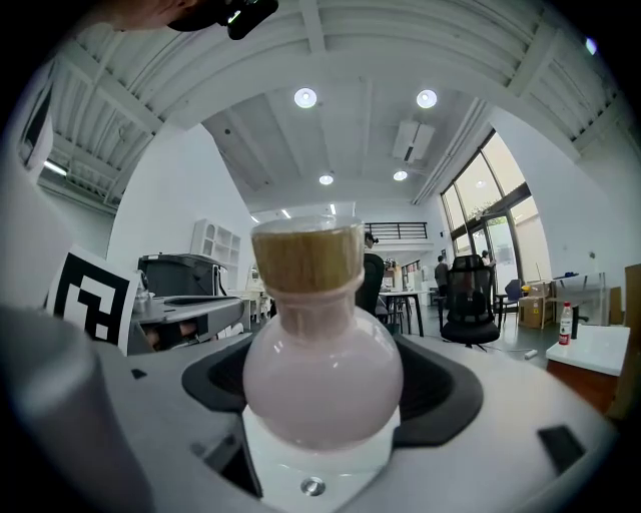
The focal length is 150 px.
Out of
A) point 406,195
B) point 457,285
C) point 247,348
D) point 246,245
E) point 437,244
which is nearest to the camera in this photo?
point 247,348

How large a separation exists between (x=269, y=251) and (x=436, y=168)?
5.99 metres

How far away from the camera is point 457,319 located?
3.948 ft

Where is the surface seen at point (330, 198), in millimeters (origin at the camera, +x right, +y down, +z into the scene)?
(271, -2475, 5858)

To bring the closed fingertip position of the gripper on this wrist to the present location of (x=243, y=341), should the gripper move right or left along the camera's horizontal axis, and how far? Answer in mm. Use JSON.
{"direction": "left", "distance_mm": 43}

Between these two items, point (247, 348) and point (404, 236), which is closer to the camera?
point (247, 348)

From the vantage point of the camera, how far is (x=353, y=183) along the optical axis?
18.691 feet

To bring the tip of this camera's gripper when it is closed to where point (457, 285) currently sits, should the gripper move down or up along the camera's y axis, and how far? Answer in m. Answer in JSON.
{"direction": "down", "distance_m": 0.217}

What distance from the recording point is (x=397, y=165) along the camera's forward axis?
15.381 feet

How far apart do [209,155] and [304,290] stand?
11.528 feet

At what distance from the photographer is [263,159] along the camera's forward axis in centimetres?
470.1

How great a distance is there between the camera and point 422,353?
0.07 metres

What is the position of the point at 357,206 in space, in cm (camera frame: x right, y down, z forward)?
(140.4, -220.7, 600.5)

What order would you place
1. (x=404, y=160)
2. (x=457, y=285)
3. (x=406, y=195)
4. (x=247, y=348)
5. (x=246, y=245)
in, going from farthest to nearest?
(x=406, y=195), (x=404, y=160), (x=246, y=245), (x=457, y=285), (x=247, y=348)

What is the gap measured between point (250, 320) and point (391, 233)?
5627 millimetres

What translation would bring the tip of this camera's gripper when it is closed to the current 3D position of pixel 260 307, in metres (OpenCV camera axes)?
(-1.539, 1.118, 3.384)

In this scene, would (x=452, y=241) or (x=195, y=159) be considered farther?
(x=452, y=241)

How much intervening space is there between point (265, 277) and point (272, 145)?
5886 millimetres

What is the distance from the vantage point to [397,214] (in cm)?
568.3

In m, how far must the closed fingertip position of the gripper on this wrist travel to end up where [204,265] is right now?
1.25

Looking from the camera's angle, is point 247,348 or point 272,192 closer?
point 247,348

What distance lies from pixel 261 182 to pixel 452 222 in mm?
7698

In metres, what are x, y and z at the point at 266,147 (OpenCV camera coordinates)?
(-1.916, -3.810, 4.255)

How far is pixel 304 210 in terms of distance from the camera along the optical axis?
6.44 metres

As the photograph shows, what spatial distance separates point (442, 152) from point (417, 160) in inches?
39.83

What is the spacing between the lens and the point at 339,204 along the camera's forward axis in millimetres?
6053

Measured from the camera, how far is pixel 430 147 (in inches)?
140.93
